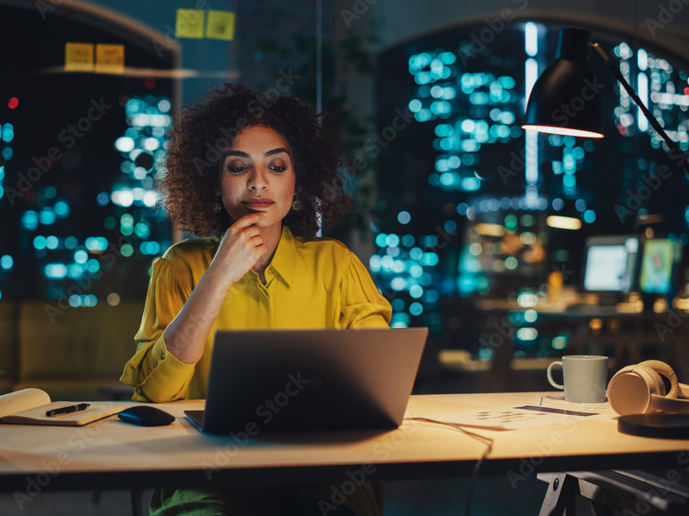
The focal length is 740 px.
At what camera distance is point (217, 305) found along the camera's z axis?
1.49m

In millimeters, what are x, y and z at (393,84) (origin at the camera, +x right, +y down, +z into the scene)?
(300, -1077, 4637)

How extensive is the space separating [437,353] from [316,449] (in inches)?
134

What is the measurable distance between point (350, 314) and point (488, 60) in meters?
3.42

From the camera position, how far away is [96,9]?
3.58 metres

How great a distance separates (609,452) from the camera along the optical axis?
113 centimetres

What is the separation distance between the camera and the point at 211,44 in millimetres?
3607

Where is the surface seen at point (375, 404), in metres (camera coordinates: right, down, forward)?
(0.05, 0.24, 1.24)

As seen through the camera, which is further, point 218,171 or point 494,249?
point 494,249

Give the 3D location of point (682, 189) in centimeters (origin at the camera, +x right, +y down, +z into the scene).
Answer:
(201, -41, 455)

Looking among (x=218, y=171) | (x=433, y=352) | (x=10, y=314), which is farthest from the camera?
(x=433, y=352)

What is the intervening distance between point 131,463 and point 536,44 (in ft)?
14.6

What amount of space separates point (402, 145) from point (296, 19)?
113 centimetres

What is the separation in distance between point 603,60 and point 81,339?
2.81m

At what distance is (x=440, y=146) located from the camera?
486cm

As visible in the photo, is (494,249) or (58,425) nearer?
(58,425)

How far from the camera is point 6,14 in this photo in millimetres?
3397

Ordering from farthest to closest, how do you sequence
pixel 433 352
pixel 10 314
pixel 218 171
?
pixel 433 352, pixel 10 314, pixel 218 171

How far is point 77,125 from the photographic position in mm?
3494

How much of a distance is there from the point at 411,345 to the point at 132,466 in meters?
0.46

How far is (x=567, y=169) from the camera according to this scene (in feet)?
15.8

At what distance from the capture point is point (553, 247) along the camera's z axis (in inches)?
194

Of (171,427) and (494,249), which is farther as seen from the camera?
(494,249)
